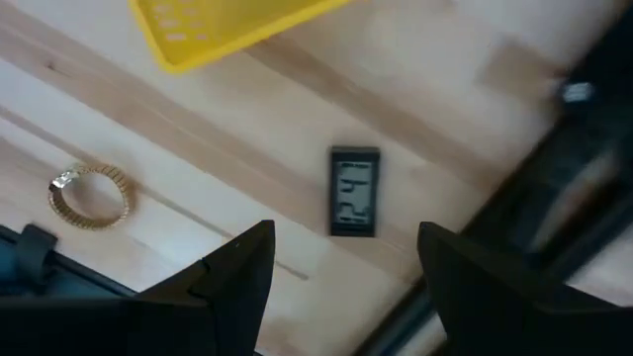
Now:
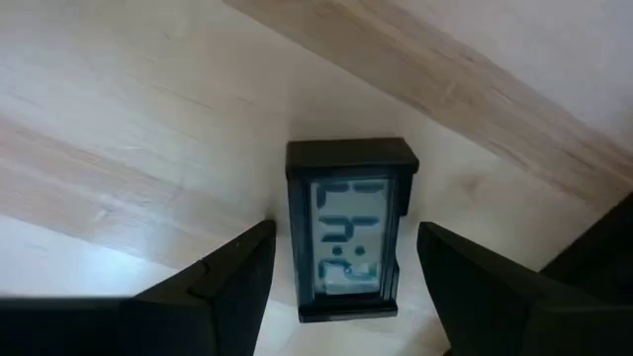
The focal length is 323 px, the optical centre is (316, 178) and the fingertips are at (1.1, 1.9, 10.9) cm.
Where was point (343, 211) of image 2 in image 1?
[351, 176]
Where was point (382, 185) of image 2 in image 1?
[368, 165]
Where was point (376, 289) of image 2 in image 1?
[366, 221]
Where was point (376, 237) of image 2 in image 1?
[366, 192]
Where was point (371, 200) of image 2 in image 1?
[363, 172]
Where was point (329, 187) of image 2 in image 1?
[344, 164]
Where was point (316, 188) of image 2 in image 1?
[339, 164]
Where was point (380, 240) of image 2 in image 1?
[368, 194]
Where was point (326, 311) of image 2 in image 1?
[342, 230]
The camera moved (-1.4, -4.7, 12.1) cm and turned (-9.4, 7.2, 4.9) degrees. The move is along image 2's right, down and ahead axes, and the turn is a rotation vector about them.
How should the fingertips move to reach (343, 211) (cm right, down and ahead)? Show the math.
Same point in image 1: (351, 176)
Lens distortion: small
With the camera's turn undone = (351, 176) rotated by (9.4, -7.2, -4.9) degrees = (308, 121)
Parallax in y = 121 - 211 = -90 px
Pixels from centre = 121 - 178 = -57 px
Depth = (focal length × move down - pixels from centre × move ahead) / parallax = (323 × (-4.7) - (-57) × 12.1) / (-90) = (-1518.1 - (-689.7)) / (-90) = -828.4 / (-90) = 9.2 cm
Right of the camera = (x - centre x) × depth / focal length = (343 - 316) × 9.2 / 323 = 0.8 cm
Down from the camera = (y - centre y) × depth / focal length = (211 - 178) × 9.2 / 323 = 0.9 cm
Offset = (right, down, depth) - fingertips = (0.8, 0.9, 9.2) - (1.1, 1.9, 10.9) = (-0.3, -1.0, -1.7) cm
Between the fingers? maybe
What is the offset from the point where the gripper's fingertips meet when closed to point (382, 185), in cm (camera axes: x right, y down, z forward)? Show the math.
Same point in image 1: (368, 165)
Lens distortion: small
With the camera's turn undone = (368, 165) rotated by (9.4, -7.2, -4.9) degrees = (324, 109)
Parallax in y = 109 - 185 = -76 px
Pixels from centre = 109 - 178 = -69 px
Depth = (focal length × move down - pixels from centre × move ahead) / parallax = (323 × (-4.7) - (-69) × 12.1) / (-76) = (-1518.1 - (-834.9)) / (-76) = -683.2 / (-76) = 9.0 cm
Right of the camera = (x - centre x) × depth / focal length = (382 - 316) × 9.0 / 323 = 1.8 cm
Down from the camera = (y - centre y) × depth / focal length = (185 - 178) × 9.0 / 323 = 0.2 cm
Offset = (right, down, depth) - fingertips = (1.8, 0.2, 9.0) - (1.1, 1.9, 10.9) = (0.7, -1.7, -1.9) cm
Between the fingers? no
